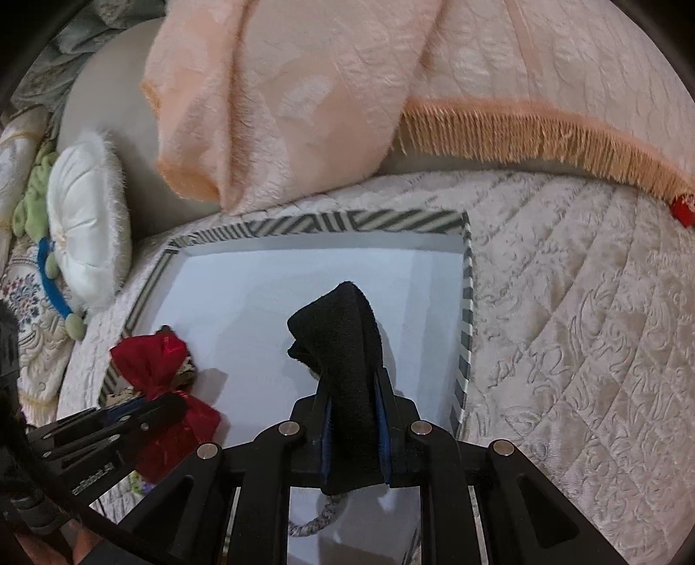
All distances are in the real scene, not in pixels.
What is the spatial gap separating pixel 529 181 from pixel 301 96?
8.78 inches

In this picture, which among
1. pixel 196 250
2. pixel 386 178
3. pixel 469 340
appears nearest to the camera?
pixel 469 340

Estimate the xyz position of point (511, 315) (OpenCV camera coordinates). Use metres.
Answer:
(0.098, 0.004, 0.141)

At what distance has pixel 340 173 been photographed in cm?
24.1

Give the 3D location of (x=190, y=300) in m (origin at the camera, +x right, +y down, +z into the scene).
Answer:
(-0.169, -0.008, 0.250)

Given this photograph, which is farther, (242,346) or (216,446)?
(242,346)

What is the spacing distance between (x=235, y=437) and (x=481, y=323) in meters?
0.177

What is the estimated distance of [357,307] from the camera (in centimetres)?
12.6

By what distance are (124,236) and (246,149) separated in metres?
0.274

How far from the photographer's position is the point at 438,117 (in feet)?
0.555

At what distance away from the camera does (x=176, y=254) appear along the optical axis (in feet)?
0.937

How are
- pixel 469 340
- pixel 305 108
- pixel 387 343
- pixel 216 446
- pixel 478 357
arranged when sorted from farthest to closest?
pixel 305 108, pixel 387 343, pixel 478 357, pixel 469 340, pixel 216 446

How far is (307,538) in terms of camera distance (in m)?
0.110

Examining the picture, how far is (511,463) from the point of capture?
5.5cm

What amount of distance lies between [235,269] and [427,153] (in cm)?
21.4

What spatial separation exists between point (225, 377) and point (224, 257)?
13.9 centimetres

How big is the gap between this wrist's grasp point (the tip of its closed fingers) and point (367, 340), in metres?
0.027

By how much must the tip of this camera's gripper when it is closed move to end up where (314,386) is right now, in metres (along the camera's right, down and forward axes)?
(-0.023, 0.011, 0.030)

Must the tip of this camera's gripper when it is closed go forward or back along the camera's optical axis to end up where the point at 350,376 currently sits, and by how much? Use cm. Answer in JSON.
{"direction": "back", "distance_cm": 2.7}

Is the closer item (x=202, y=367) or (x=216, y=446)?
(x=216, y=446)

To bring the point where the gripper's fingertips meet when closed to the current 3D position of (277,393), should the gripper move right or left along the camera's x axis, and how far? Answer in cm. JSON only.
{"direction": "left", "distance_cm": 4.8}

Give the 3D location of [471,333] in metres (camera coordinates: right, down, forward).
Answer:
(0.054, 0.011, 0.109)

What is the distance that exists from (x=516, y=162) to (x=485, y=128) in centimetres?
5.2

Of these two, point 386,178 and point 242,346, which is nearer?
point 242,346

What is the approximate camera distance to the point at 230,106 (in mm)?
202

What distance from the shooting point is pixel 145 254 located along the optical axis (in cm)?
41.3

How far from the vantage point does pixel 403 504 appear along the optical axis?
10.9cm
